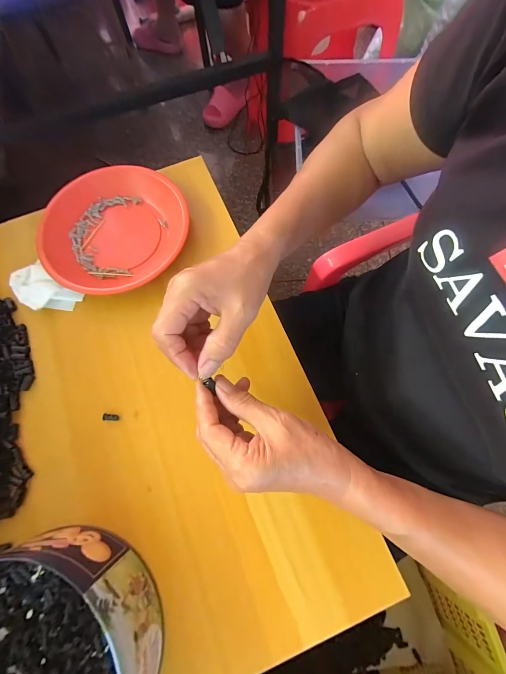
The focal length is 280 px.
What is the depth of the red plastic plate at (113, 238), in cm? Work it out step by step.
Endpoints: (38, 228), (189, 228)
Real size ~ 20.6 cm
Size in pixels = 189 - 38 = 151 px
Depth = focal length * real size / size in pixels = 280 * 20.6 / 151 = 38.2 cm
